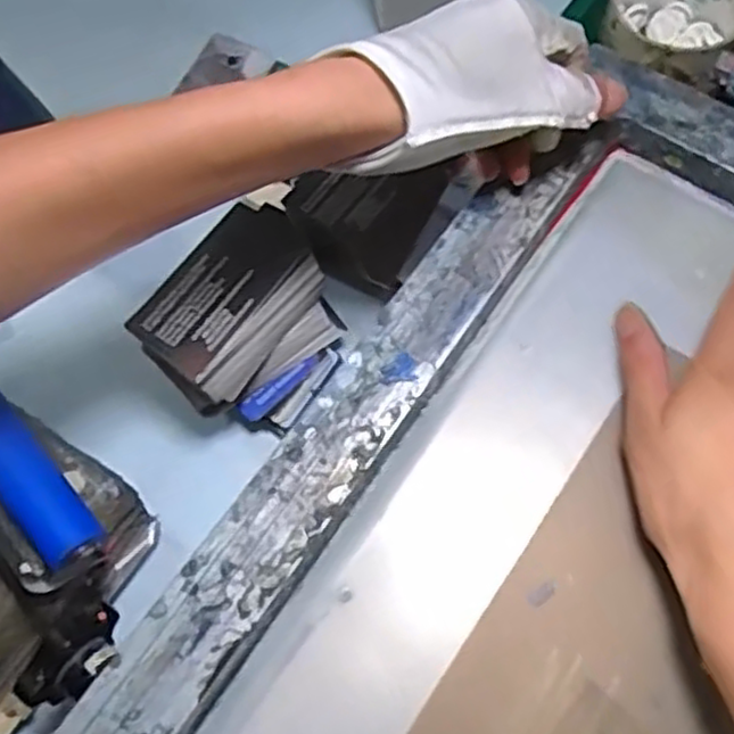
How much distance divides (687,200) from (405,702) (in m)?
0.286

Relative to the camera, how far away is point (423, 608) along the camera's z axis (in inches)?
14.12

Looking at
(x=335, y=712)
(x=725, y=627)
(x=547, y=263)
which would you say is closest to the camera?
(x=725, y=627)

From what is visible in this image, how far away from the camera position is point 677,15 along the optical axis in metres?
0.471

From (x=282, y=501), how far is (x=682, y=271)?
0.757ft

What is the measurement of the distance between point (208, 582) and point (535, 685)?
5.51 inches

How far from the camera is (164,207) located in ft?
1.017

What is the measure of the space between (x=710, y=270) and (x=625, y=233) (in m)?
0.048

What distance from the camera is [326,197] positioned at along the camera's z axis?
1.480 ft

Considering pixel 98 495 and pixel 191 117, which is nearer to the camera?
pixel 191 117

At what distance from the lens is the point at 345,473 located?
0.342 meters

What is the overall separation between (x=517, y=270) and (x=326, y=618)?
0.614 ft

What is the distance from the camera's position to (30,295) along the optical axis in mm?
310

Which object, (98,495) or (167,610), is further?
(98,495)

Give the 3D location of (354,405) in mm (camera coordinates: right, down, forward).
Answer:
(-5, 16, 352)

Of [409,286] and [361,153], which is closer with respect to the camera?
[361,153]

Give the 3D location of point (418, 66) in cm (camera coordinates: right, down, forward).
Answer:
(2.0, -12.0, 30.1)

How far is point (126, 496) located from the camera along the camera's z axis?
17.10 inches

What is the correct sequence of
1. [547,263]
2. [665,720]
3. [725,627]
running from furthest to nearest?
1. [547,263]
2. [665,720]
3. [725,627]

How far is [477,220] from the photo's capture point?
0.380 m

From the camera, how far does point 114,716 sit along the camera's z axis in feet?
1.043

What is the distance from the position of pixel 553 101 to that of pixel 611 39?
0.146 metres

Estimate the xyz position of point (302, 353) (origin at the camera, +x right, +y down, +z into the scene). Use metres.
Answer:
(-0.037, -0.009, 0.465)
